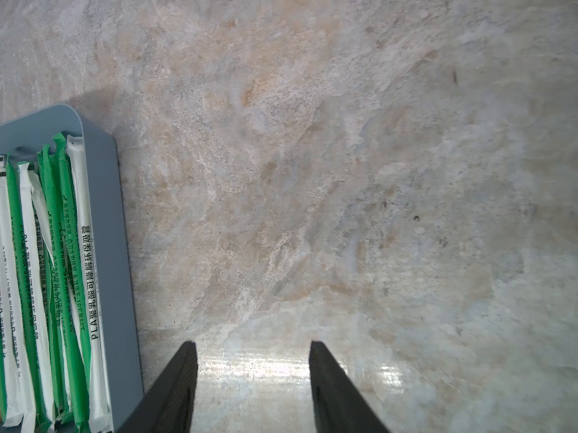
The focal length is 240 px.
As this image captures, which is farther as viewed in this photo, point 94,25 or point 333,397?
point 94,25

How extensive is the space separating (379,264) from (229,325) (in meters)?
0.124

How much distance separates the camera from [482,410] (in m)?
0.174

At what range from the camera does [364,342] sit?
0.183 m

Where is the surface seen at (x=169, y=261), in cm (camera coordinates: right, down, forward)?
(-10.5, 3.7, 20.2)

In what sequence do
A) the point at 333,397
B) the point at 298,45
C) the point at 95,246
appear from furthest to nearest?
the point at 298,45 > the point at 95,246 > the point at 333,397

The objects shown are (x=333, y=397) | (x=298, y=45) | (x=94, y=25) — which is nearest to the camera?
(x=333, y=397)

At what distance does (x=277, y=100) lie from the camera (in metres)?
0.197

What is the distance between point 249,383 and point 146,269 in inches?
4.95

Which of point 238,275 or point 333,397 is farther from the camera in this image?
point 238,275

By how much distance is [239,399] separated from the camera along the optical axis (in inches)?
7.51

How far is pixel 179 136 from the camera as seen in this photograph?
8.08 inches

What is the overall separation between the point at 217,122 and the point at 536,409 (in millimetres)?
285

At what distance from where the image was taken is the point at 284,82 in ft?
0.646

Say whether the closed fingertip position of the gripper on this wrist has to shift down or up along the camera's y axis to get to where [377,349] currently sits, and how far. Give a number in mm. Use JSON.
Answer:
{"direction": "down", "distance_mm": 38}

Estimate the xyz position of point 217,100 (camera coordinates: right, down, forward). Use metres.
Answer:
(-0.062, -0.093, 0.202)

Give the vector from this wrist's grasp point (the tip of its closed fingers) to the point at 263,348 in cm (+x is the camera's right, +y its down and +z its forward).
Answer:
(-1.0, 4.6, 9.6)

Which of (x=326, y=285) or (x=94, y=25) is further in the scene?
(x=94, y=25)

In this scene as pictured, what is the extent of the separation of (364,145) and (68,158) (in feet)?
0.853

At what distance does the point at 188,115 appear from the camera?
20.5cm

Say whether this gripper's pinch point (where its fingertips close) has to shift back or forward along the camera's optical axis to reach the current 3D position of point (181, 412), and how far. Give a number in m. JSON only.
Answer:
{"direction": "back", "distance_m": 0.035}

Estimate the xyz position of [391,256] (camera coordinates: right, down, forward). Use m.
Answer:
(0.070, 0.026, 0.183)

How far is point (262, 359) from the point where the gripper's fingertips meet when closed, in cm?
11.1

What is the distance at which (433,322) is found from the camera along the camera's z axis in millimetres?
179

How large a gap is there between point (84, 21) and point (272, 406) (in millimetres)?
379

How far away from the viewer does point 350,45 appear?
192mm

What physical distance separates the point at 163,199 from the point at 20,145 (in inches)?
6.27
